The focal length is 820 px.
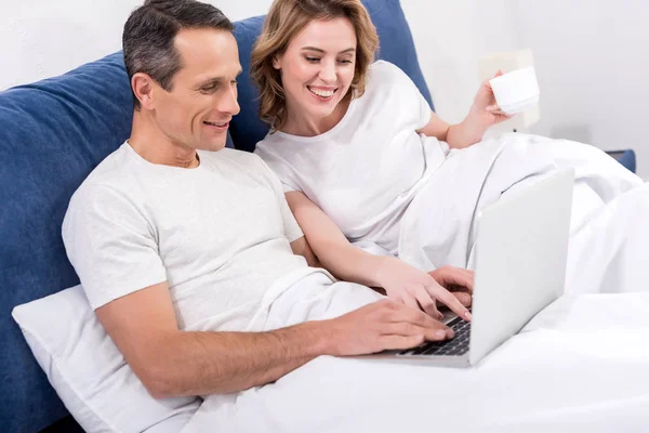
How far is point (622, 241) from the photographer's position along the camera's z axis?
1562 millimetres

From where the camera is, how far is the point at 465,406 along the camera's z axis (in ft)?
3.72

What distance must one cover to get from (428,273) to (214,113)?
1.75 feet

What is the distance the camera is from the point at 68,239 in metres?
1.40

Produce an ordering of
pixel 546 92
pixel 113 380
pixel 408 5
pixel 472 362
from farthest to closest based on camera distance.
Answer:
pixel 546 92 > pixel 408 5 > pixel 113 380 > pixel 472 362

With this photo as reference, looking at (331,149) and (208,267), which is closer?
(208,267)

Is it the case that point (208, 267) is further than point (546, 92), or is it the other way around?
point (546, 92)

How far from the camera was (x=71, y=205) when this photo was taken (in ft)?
4.66

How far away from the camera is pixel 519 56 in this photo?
3.42 metres

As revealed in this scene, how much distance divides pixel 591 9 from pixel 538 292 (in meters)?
3.20

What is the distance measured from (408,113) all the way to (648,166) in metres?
2.44

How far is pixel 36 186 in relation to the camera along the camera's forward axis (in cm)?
142

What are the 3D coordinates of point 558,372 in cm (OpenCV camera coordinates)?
(32, 21, 111)

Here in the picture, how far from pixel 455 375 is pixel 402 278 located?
0.48 metres

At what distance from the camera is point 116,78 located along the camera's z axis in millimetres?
1717

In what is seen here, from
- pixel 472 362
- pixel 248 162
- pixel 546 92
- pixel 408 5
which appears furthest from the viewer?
pixel 546 92

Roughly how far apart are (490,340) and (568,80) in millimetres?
3371

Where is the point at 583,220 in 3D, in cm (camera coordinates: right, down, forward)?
(54, 1, 171)

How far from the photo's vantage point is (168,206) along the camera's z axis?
4.84ft

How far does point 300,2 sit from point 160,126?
0.54 meters

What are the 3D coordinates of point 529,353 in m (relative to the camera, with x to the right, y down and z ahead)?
(0.28, 0.19, 1.14)

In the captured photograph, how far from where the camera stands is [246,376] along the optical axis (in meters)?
1.35
